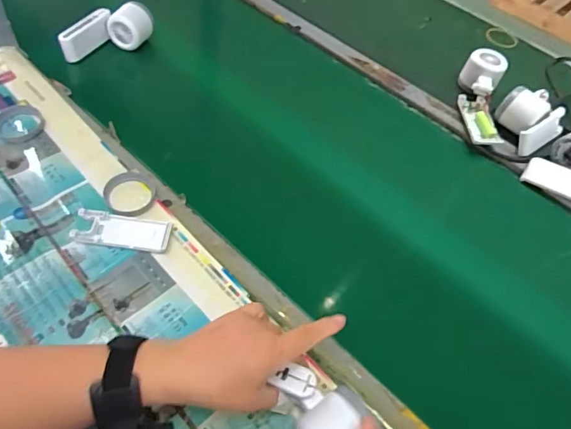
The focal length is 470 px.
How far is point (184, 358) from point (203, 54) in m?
0.57

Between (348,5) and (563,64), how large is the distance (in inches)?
15.97

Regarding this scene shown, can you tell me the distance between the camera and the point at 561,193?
675 millimetres

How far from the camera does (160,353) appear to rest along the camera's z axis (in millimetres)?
359

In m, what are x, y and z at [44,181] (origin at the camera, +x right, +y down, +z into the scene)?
(-0.291, -0.039, 0.554)

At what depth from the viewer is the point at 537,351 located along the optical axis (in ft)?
1.86

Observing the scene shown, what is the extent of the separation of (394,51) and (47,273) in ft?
2.30

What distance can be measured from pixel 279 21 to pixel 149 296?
1.930 ft

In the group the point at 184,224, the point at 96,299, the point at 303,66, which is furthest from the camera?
the point at 303,66

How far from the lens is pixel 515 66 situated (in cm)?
90.9

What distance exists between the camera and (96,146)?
0.59 m

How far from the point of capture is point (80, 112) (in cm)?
63.8

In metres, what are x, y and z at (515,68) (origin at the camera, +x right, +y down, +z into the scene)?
(0.426, -0.272, 0.910)

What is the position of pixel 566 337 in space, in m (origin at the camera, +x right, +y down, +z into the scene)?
(0.321, 0.141, 0.566)

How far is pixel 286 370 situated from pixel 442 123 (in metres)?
0.50

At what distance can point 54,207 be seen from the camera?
53.3cm

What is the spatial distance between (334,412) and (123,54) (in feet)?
2.06

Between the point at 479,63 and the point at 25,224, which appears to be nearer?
the point at 25,224

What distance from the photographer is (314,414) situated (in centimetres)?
39.0

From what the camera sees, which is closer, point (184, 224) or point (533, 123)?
point (184, 224)

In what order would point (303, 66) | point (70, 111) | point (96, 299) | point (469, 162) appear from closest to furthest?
point (96, 299)
point (70, 111)
point (469, 162)
point (303, 66)

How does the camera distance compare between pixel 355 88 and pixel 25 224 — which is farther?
pixel 355 88

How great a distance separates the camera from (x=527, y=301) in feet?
1.92
